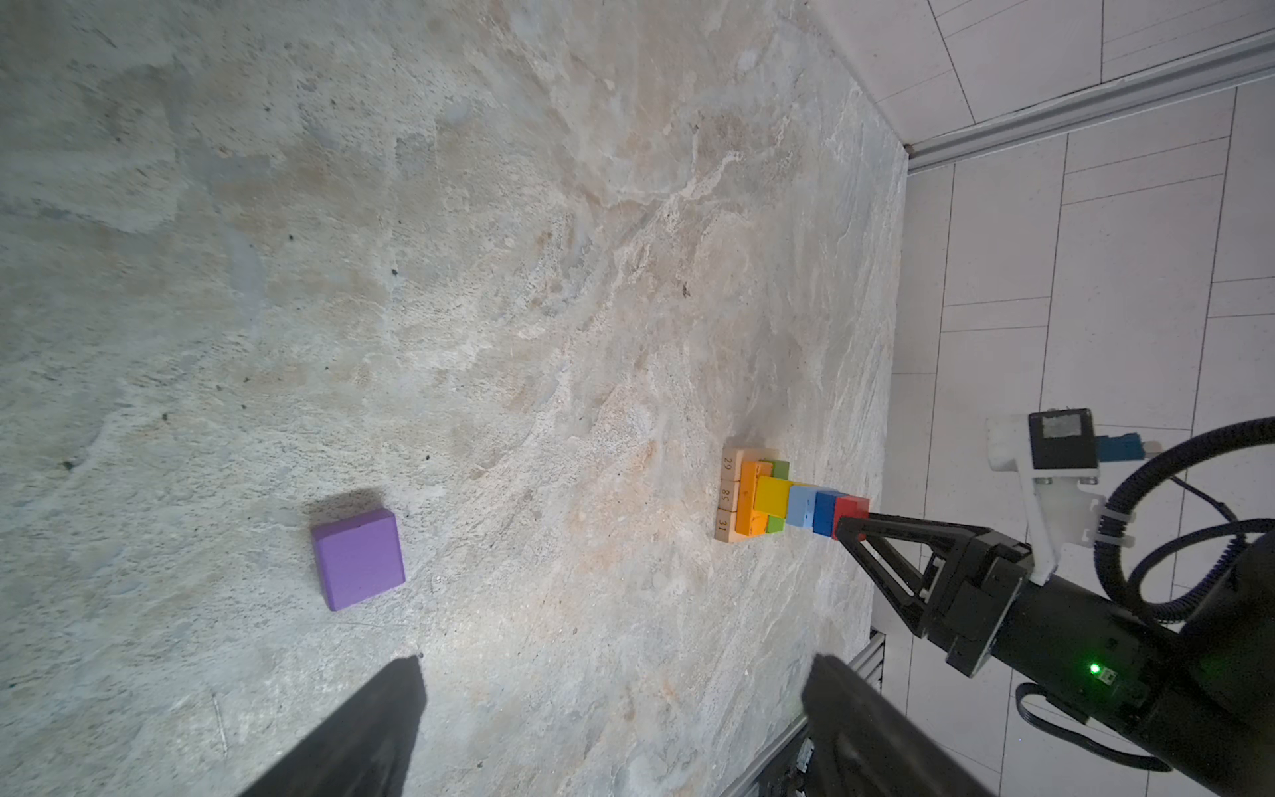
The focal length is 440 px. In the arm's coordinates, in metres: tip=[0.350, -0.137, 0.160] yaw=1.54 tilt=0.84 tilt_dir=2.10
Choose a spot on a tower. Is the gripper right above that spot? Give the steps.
Tower: pixel (772, 497)
Going straight down, the gripper lands at: (392, 538)
Offset right in the image ≈ 0.279 m
Offset up in the image ≈ -0.021 m, after correcting for the viewing angle (in raw pixels, the point is above the landing spot)
Image right, in the arm's axes = (cos(yaw), sin(yaw)) = (cos(1.54), sin(1.54)) = (0.031, 1.000)
Image up, in the arm's axes = (-sin(yaw), cos(yaw)) = (-1.000, 0.031)
Move = offset right × image right + offset up × image up = 0.279 × (0.031, 1.000) + (-0.021) × (-1.000, 0.031) = (0.030, 0.278) m
Target = tip + move = (0.350, -0.137) + (0.030, 0.278) = (0.380, 0.141) m
Distance to move = √(0.030² + 0.278²) = 0.280 m
Lined up (within 0.02 m)? 0.280 ≥ 0.02, so no
